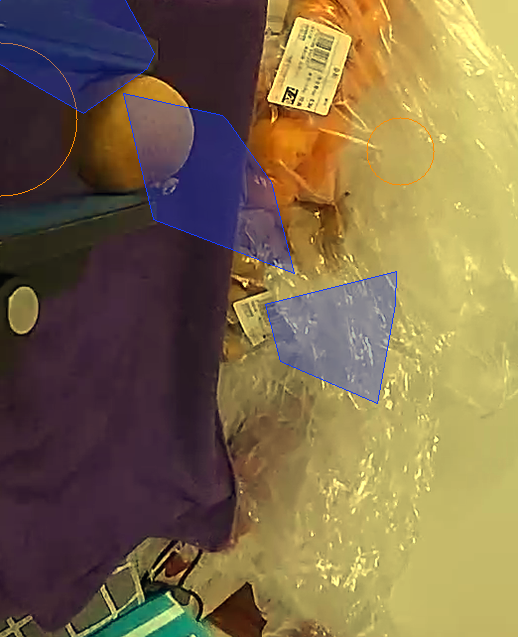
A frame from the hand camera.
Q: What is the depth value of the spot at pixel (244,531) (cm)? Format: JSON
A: {"answer_cm": 51.3}
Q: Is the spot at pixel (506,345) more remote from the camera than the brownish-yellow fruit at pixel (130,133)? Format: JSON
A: {"answer": true}
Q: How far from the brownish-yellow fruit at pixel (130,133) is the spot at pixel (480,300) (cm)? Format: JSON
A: {"answer_cm": 32.7}
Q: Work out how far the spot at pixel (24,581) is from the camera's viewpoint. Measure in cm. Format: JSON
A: {"answer_cm": 31.6}
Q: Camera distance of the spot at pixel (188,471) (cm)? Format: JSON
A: {"answer_cm": 40.5}
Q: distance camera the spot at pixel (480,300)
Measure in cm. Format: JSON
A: {"answer_cm": 38.3}
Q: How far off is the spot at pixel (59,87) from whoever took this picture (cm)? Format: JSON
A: {"answer_cm": 23.2}
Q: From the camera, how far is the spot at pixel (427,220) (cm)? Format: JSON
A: {"answer_cm": 37.3}
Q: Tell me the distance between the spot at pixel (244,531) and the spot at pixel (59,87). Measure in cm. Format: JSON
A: {"answer_cm": 40.3}
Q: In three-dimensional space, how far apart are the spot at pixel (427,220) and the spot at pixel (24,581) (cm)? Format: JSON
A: {"answer_cm": 33.0}
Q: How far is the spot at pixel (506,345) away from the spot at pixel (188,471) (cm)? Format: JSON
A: {"answer_cm": 23.7}
